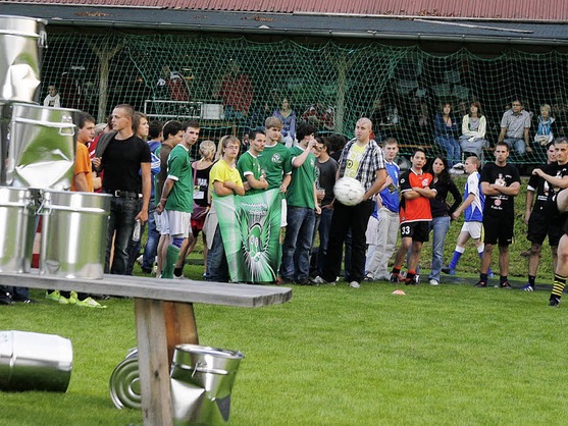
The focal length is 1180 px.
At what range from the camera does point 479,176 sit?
1749cm

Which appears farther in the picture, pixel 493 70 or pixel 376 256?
pixel 493 70

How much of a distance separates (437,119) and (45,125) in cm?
1841

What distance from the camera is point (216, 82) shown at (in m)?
24.9

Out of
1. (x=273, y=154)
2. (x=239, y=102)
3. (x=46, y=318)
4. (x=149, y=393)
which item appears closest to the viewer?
(x=149, y=393)

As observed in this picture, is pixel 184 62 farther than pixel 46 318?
Yes

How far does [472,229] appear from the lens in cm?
1688

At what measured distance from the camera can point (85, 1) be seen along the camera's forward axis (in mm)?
29875

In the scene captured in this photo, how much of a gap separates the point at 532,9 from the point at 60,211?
2334 cm

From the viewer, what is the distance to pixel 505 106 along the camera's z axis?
25.1m

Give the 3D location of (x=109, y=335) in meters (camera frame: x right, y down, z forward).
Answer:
(-1.41, 1.00, 9.56)

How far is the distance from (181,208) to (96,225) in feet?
22.5

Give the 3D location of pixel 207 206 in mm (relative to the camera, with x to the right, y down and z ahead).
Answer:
(-956, -83, 14736)

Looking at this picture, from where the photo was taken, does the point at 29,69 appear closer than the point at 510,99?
Yes

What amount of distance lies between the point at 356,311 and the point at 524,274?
702 cm

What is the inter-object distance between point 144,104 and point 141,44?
4.77ft

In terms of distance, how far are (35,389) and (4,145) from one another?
1637 millimetres

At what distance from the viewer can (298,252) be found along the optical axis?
48.5ft

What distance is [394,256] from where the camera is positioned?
1930cm

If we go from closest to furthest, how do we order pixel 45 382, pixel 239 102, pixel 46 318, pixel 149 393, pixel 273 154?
pixel 149 393, pixel 45 382, pixel 46 318, pixel 273 154, pixel 239 102

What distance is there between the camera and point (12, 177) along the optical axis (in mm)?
6389

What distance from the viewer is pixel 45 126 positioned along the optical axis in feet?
20.9

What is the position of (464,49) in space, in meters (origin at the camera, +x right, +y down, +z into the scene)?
(3.88, -3.52, 25.31)
